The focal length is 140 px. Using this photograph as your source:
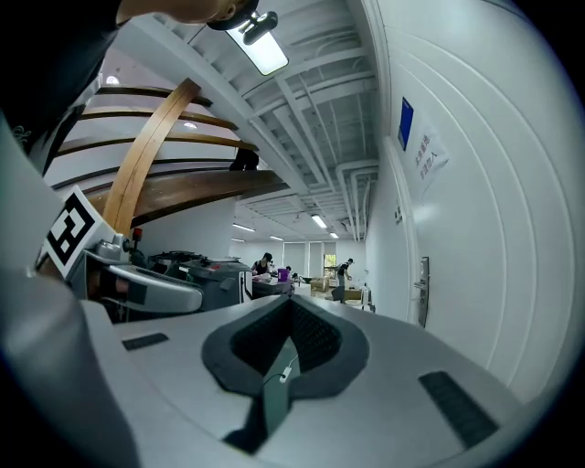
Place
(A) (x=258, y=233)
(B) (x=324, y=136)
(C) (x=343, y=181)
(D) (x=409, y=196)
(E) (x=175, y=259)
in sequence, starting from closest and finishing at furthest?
(D) (x=409, y=196), (E) (x=175, y=259), (B) (x=324, y=136), (C) (x=343, y=181), (A) (x=258, y=233)

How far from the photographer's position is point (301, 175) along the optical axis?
2.099m

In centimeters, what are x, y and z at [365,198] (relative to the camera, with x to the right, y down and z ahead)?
(124.5, -49.0, 212.5)

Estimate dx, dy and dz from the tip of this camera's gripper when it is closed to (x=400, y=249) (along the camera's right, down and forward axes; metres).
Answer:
(0.853, 0.111, 0.784)

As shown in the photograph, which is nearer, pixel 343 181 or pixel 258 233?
pixel 343 181

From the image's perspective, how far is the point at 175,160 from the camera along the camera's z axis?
1.585 metres

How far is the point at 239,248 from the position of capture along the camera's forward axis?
5.125 meters

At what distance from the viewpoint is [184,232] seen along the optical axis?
1.843m

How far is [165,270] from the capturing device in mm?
1127

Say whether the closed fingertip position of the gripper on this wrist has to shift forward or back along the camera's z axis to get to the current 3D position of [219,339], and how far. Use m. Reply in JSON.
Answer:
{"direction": "back", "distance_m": 0.060}

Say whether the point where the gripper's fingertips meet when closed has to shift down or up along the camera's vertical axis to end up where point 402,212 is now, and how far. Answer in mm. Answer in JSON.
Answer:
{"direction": "up", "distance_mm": 152}

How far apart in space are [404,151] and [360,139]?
1.085 meters

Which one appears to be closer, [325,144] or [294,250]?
[325,144]

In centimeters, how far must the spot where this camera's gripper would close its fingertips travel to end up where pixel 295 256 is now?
498.1

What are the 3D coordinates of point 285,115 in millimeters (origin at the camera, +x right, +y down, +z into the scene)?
(-48, -973, 996)

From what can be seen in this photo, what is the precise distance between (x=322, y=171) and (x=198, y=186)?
157.9 centimetres

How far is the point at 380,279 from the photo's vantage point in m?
1.830

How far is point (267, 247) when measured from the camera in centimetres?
500.3

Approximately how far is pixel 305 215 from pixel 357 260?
8.682ft

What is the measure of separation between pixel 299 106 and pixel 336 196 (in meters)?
2.276

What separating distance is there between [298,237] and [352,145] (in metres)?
3.666

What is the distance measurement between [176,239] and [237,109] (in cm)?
193.1

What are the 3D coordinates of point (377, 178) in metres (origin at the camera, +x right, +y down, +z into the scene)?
(1.144, -0.656, 1.601)

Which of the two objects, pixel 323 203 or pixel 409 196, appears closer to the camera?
pixel 409 196

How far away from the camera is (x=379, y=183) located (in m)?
1.496

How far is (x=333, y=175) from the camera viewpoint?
2.111 metres

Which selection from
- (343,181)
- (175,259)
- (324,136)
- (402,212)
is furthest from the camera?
(343,181)
